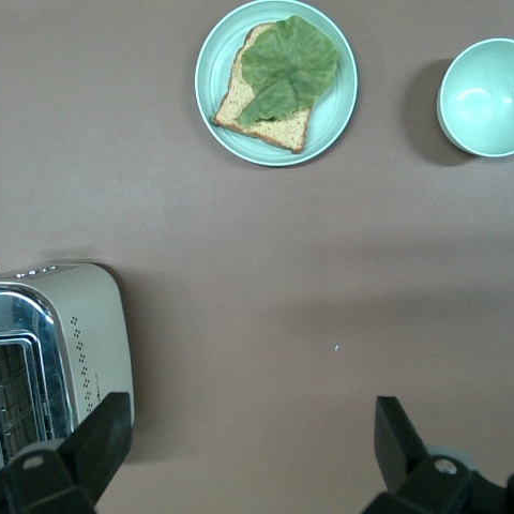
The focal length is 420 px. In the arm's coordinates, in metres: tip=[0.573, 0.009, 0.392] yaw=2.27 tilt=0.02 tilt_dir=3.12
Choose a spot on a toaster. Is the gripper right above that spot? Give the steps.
Toaster: pixel (39, 332)
Going straight down, the gripper lands at: (269, 286)
Error right in the picture ≈ -0.210 m
Error up in the picture ≈ -0.015 m
Picture right, in the arm's axes = (cos(yaw), sin(yaw)) = (cos(2.27), sin(2.27)) = (-0.644, 0.765)
Picture up, in the arm's axes = (-sin(yaw), cos(yaw)) = (-0.765, -0.644)
Move = error right × picture right + error up × picture up = -0.210 × (-0.644, 0.765) + (-0.015) × (-0.765, -0.644) = (0.147, -0.151) m
Target = tip + move = (0.573, 0.009) + (0.147, -0.151) = (0.720, -0.142) m
Distance to move = √(0.147² + (-0.151)²) = 0.211 m
Lined up (within 0.02 m)? 0.211 ≥ 0.02, so no
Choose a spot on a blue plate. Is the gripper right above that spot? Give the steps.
Blue plate: pixel (332, 112)
Going straight down, the gripper lands at: (269, 286)
Error right in the picture ≈ 0.085 m
Error up in the picture ≈ 0.221 m
Picture right, in the arm's axes = (cos(yaw), sin(yaw)) = (cos(2.27), sin(2.27)) = (-0.644, 0.765)
Picture up, in the arm's axes = (-sin(yaw), cos(yaw)) = (-0.765, -0.644)
Move = error right × picture right + error up × picture up = 0.085 × (-0.644, 0.765) + 0.221 × (-0.765, -0.644) = (-0.224, -0.077) m
Target = tip + move = (0.573, 0.009) + (-0.224, -0.077) = (0.349, -0.068) m
Distance to move = √((-0.224)² + (-0.077)²) = 0.237 m
Lined up (within 0.02 m)? 0.237 ≥ 0.02, so no
